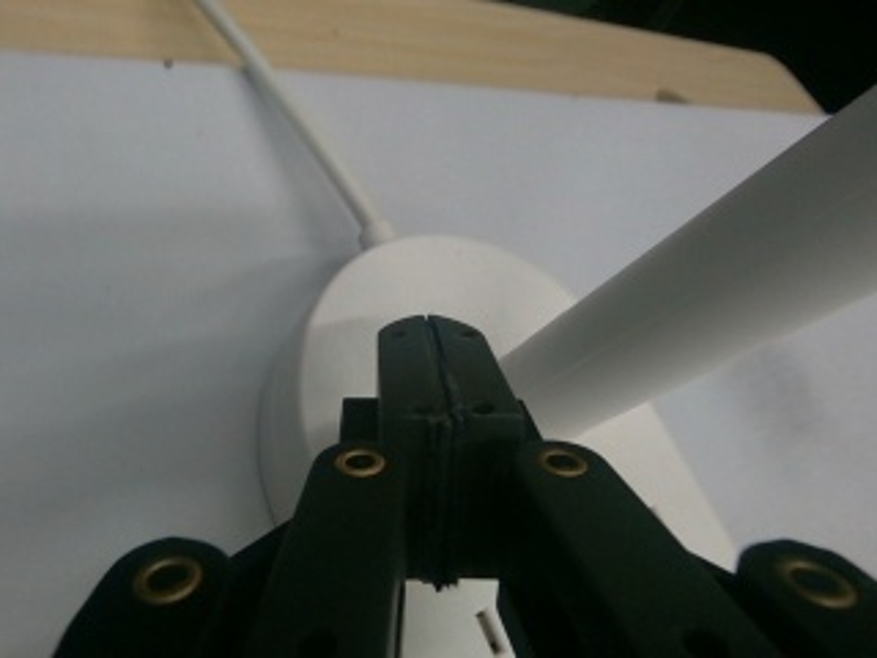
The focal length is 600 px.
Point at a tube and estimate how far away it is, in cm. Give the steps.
Location: (749, 275)
Endpoints: (722, 198), (808, 319)
Span in pixels = sqrt((808 - 722)^2 + (319 - 198)^2) = 148 px
Real span ≈ 2.0 cm
Distance = focal length * real span / span in pixels = 600 * 2.0 / 148 = 8.1 cm
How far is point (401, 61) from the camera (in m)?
0.276
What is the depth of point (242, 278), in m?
0.158
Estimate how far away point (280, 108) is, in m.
0.188
